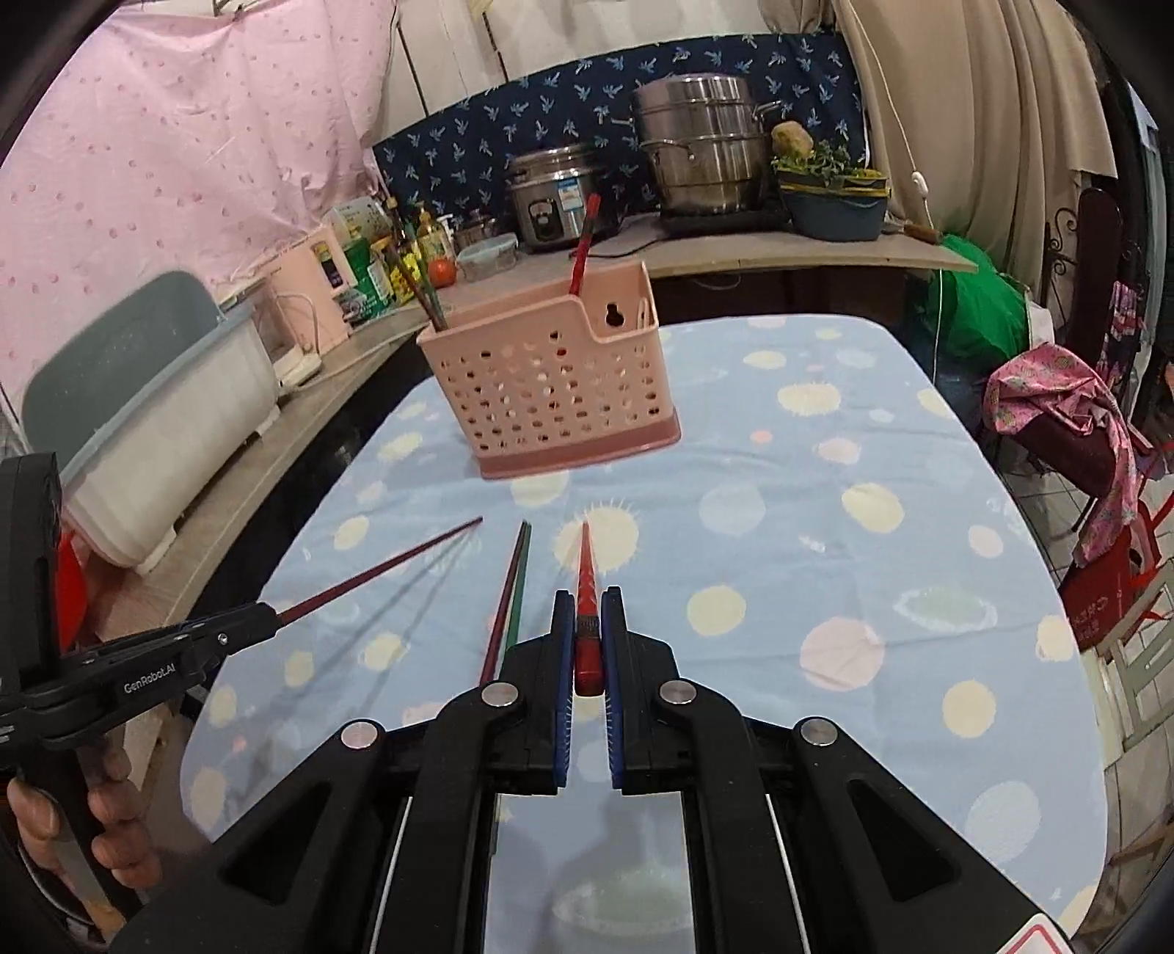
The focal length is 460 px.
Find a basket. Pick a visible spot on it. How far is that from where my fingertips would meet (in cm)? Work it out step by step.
Where the fingertips would meet: at (593, 618), depth ≈ 12.9 cm
Basket: at (551, 382), depth ≈ 34.4 cm
Ahead = object depth − fingertip depth = 34.4 − 12.9 = 21.5 cm
Right of the fingertips ≈ -3.1 cm
Down from the fingertips ≈ -12.2 cm
Distance = √(ahead² + right² + down²) = √(21.5² + (-3.1)² + (-12.2)²) = 24.9 cm
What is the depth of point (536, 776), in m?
0.062
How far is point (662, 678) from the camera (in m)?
0.082
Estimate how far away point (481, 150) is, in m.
1.032
